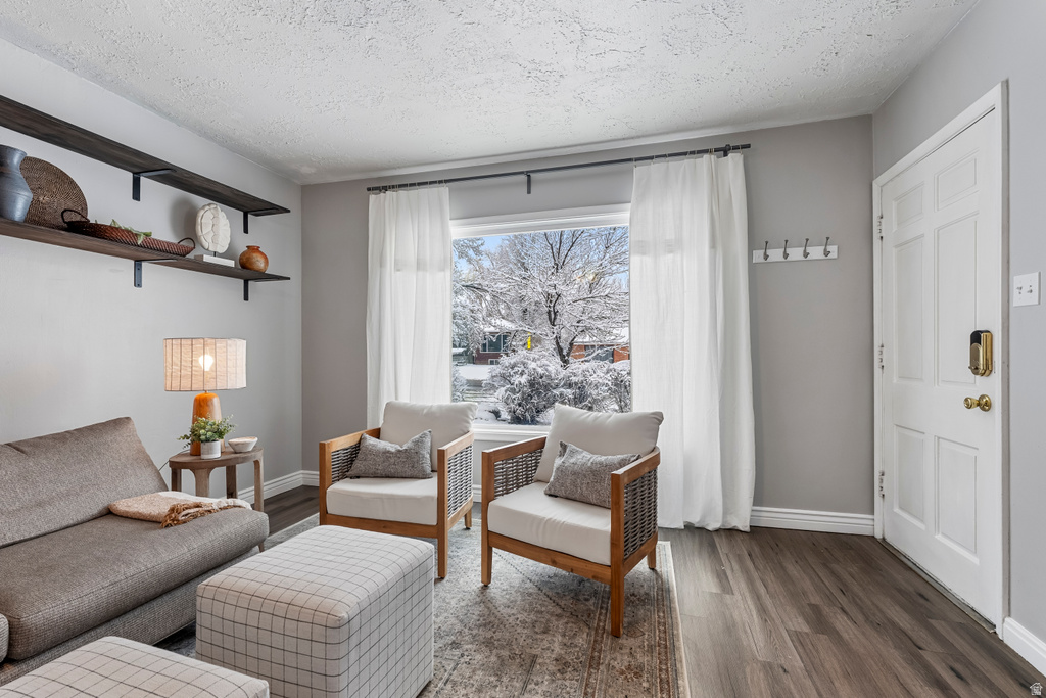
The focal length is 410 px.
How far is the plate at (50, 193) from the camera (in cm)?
185.0
